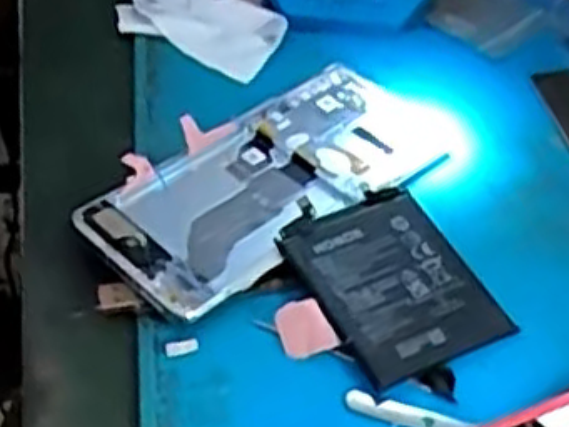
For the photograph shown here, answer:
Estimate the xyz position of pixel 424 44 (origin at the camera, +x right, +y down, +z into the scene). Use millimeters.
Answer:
(67, -81, 534)

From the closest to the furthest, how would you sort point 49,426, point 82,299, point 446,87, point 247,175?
point 49,426 < point 82,299 < point 247,175 < point 446,87

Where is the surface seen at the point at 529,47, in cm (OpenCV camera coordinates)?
(11.8, -8.0, 54.4)

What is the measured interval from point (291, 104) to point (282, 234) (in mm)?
83

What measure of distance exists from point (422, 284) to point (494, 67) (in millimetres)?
155

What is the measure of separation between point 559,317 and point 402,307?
0.062 meters

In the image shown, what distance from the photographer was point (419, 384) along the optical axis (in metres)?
0.395

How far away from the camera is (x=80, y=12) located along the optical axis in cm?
51.6

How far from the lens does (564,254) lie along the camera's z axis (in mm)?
442

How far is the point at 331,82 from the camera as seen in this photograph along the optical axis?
1.642ft

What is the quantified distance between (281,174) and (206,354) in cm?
9.7

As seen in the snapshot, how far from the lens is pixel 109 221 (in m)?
0.427

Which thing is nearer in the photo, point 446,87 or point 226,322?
point 226,322

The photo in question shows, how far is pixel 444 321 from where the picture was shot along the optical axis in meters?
0.411

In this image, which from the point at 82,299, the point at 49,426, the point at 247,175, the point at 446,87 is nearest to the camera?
the point at 49,426

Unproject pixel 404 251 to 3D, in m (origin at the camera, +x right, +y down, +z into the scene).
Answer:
(0.046, 0.015, 0.424)

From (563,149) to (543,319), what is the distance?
101mm

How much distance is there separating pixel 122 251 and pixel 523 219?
164 millimetres

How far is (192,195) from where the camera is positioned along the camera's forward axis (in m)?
0.450

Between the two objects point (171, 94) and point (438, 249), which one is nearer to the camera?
point (438, 249)

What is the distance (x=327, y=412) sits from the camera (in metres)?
0.388

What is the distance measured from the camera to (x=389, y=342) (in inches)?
15.78

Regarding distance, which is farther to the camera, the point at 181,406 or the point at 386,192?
the point at 386,192
